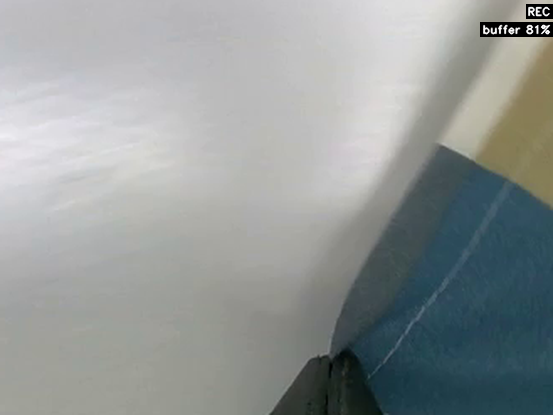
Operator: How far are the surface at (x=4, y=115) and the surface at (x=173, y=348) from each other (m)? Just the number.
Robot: 0.064
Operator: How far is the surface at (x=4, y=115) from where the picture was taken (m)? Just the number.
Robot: 0.155
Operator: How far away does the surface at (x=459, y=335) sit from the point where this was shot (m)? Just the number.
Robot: 0.147
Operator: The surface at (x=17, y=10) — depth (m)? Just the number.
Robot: 0.152
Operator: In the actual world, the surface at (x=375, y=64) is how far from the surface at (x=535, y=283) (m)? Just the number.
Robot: 0.061
